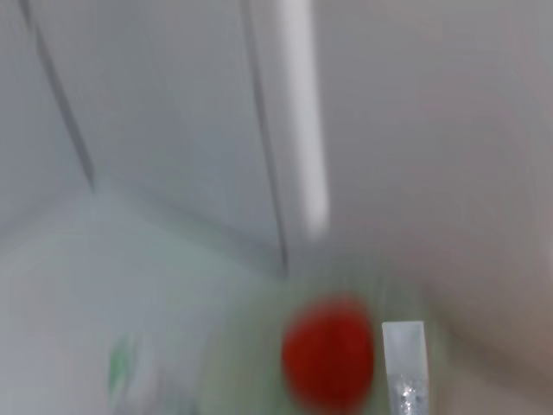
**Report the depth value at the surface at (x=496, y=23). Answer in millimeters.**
343 mm

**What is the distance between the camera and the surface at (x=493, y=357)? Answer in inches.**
19.2 in

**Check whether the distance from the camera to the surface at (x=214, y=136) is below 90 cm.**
Yep

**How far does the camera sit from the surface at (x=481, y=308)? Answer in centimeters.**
47.3 cm

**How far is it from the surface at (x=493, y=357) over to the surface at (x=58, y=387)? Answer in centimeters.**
44.0 cm

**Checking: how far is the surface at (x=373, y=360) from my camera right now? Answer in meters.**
0.484 m

